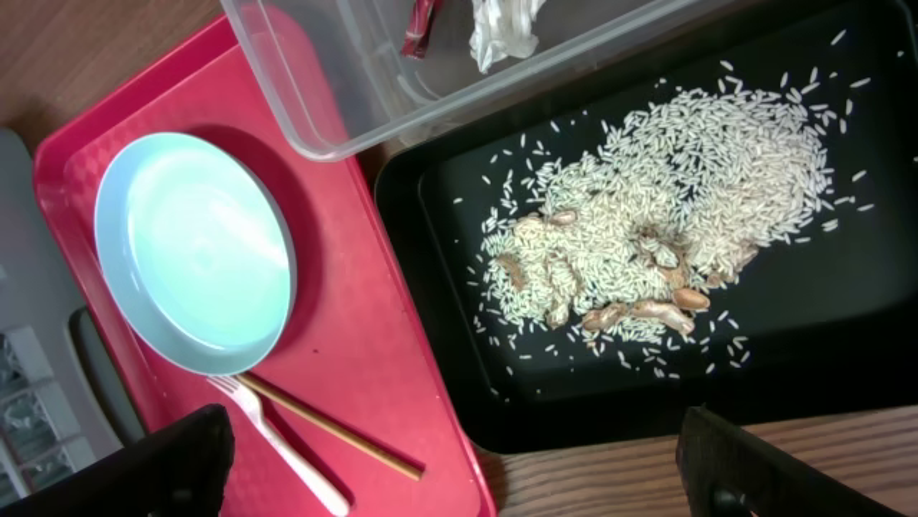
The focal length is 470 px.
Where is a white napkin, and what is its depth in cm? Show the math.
Position in the image: (505, 20)
Endpoints: (472, 36), (534, 36)
Size in pixels = 534 − 472 = 62 px
True size ≈ 3.2 cm
Distance = focal length × true size / size in pixels = 470 × 3.2 / 62 = 24.3 cm
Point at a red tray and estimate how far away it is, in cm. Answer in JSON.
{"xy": [349, 361], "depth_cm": 34.3}
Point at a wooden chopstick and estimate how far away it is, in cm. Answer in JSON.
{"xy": [396, 464], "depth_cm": 34.7}
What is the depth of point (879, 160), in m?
0.217
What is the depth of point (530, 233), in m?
0.275
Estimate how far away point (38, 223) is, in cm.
39.5
